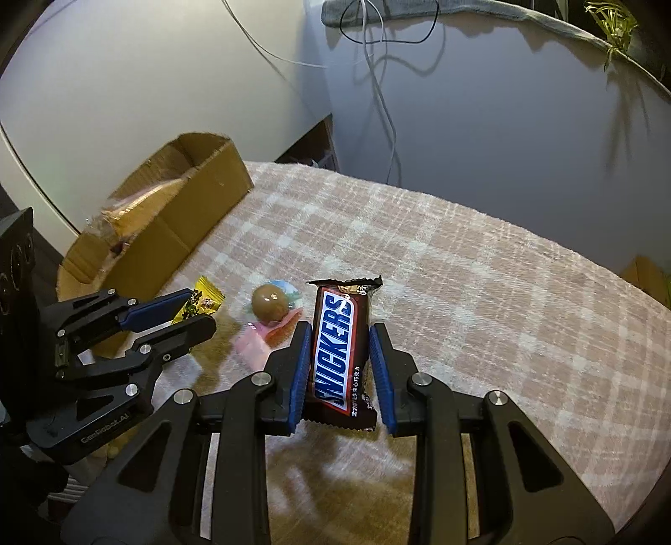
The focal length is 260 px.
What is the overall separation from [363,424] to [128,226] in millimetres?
249

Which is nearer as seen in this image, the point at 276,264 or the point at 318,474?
the point at 318,474

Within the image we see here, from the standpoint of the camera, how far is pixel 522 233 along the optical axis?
0.17m

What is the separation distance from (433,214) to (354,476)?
191 millimetres

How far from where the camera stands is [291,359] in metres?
0.09

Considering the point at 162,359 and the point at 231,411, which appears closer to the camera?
the point at 231,411

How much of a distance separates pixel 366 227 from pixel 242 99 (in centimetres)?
39.5

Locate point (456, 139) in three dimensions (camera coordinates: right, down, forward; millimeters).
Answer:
(271, -287, 495)

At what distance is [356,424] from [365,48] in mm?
638

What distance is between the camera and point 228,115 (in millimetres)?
382

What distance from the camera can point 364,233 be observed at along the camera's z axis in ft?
0.64

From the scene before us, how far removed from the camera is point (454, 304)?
15.2 centimetres

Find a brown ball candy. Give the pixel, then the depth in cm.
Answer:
(270,302), 16.3 cm

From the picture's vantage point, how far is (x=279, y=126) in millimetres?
500

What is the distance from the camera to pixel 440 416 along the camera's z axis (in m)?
0.06

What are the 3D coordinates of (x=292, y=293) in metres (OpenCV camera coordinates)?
(-0.031, 0.019, 0.178)

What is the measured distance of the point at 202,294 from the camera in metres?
0.15

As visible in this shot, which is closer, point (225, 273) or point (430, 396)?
point (430, 396)
